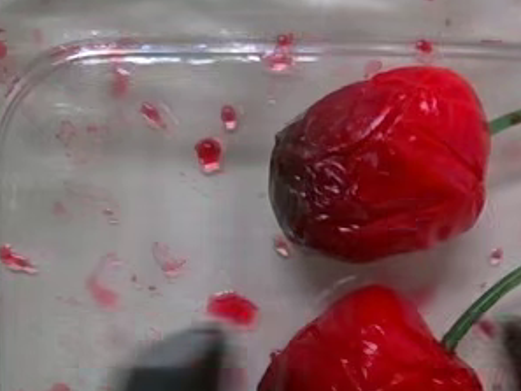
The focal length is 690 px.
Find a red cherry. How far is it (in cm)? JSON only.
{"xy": [379, 169], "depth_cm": 8.7}
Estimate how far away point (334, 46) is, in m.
0.108
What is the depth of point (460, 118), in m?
0.087
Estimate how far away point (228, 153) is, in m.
0.109
